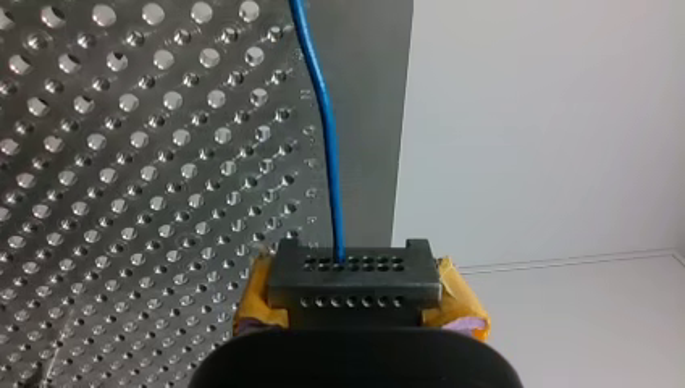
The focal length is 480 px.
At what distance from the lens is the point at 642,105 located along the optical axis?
107.5 cm

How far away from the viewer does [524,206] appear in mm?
1210

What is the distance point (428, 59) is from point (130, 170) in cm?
78.1

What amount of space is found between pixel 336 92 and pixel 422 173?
34.78 inches

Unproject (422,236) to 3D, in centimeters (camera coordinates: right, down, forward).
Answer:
(19.7, 7.4, 122.9)

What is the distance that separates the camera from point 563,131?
1.086 meters

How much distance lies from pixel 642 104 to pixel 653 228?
1.387ft

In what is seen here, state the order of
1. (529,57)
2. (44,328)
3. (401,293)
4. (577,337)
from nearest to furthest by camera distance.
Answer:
(401,293) → (44,328) → (529,57) → (577,337)

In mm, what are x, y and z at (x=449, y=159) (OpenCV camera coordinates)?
(236, -109, 1089)

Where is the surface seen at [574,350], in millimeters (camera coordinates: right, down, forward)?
(523, 324, 1112)

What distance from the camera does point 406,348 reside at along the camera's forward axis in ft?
0.262

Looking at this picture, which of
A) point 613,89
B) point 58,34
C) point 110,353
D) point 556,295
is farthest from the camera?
point 556,295

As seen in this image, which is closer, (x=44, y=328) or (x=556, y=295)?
(x=44, y=328)

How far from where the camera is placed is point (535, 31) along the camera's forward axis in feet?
3.062

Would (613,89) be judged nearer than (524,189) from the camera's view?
Yes

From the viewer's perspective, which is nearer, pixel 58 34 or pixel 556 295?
pixel 58 34

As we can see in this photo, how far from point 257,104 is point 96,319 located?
18.8 centimetres

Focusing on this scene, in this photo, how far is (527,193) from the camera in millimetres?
1186

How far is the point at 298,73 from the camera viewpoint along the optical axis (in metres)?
0.231

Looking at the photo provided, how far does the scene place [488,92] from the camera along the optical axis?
1001mm

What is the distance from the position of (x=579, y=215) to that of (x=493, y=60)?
0.532 meters

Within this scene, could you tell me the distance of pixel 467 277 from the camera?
1294 mm

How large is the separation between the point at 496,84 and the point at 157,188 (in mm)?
871
